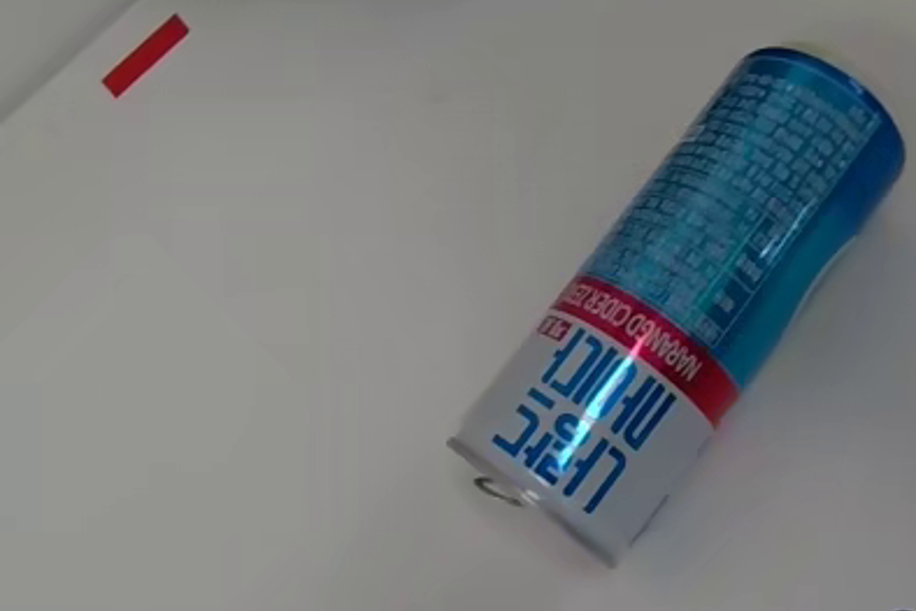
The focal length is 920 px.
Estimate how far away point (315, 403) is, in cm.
29.8
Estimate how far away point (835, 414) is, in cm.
23.9
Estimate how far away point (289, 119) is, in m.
0.356
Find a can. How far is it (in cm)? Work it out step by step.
Pixel: (684, 305)
Opposite edges: (529, 506), (855, 79)
Size in pixels = sqrt((855 - 529)**2 + (506 - 79)**2) = 537 px
Real size ~ 12.9 cm
Distance = focal length * real size / size in pixels = 920 * 12.9 / 537 = 22.1 cm
